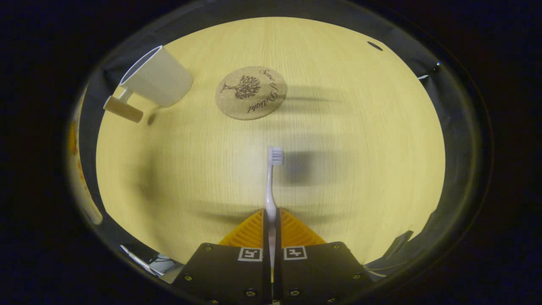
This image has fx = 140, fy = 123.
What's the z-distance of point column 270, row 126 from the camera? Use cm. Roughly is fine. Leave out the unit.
14

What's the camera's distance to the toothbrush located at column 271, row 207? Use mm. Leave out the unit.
134

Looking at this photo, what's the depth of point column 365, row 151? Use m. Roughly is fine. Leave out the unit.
0.13

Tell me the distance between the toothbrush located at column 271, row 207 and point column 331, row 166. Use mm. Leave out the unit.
79

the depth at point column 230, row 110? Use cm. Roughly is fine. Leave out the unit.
14

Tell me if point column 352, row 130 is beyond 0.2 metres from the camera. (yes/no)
no

